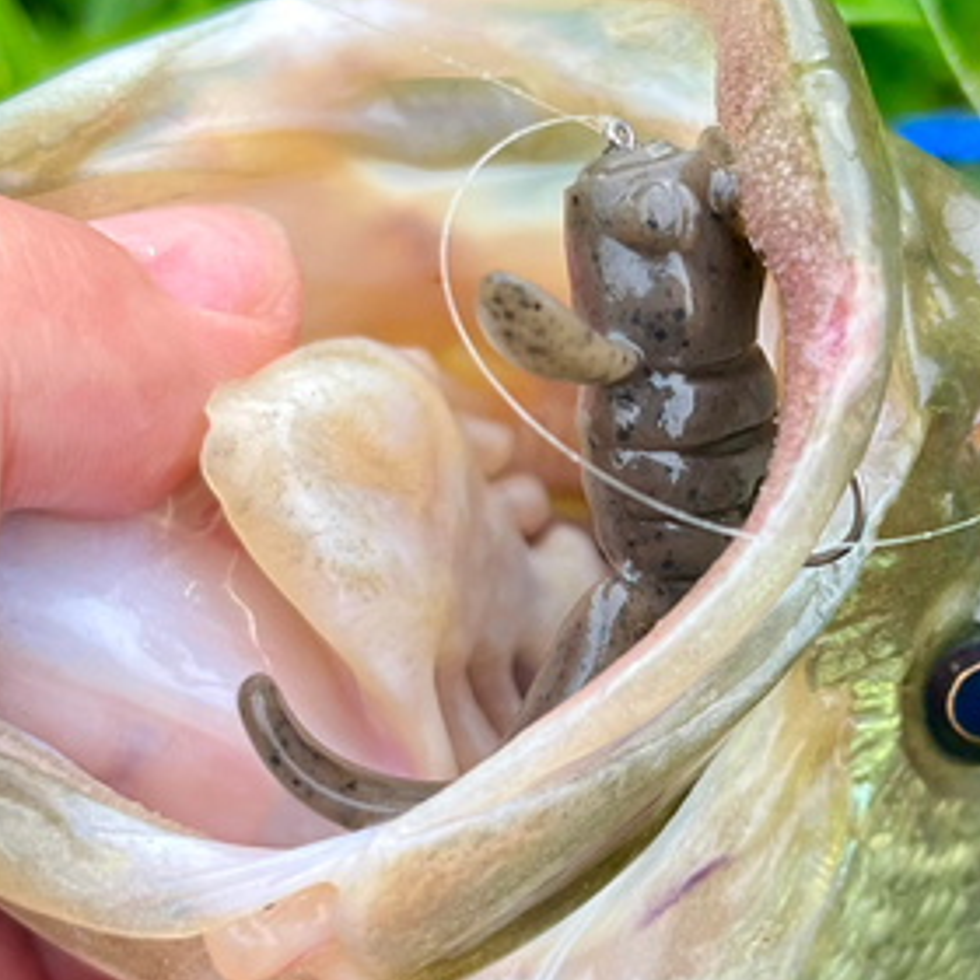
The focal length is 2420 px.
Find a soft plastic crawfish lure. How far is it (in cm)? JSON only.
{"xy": [631, 421], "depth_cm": 19.0}
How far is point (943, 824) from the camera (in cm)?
21.3
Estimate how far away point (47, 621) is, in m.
0.208
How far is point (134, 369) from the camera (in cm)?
21.6
